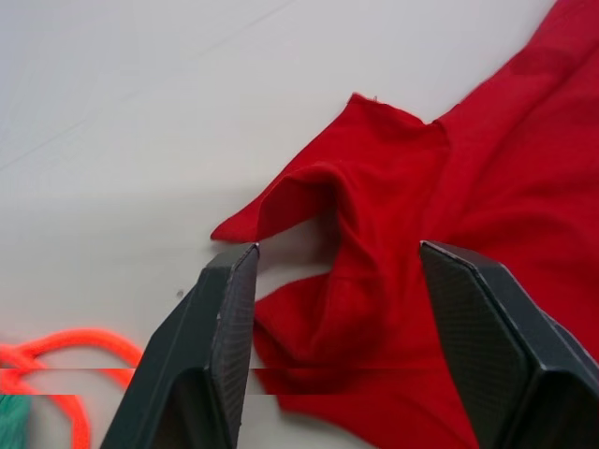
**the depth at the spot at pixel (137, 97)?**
9 inches.

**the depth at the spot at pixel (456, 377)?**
3 inches.

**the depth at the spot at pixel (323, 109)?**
8 inches.

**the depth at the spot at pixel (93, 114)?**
9 inches.

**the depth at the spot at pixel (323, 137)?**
8 inches.

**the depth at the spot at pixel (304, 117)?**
8 inches.

